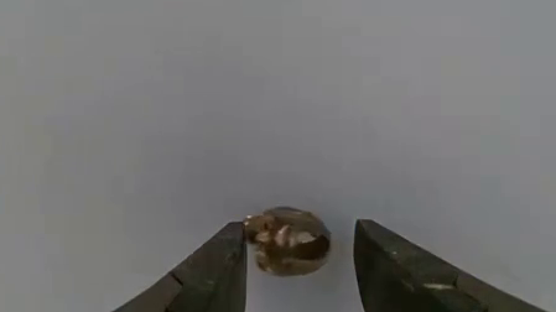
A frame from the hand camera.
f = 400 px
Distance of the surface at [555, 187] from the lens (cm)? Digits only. 11.3
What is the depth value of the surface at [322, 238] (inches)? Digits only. 4.3
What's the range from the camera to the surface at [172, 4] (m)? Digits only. 0.112
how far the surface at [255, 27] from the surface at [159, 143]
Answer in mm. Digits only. 42
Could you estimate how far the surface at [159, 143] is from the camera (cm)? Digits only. 11.5
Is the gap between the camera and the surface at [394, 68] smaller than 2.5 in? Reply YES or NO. NO.
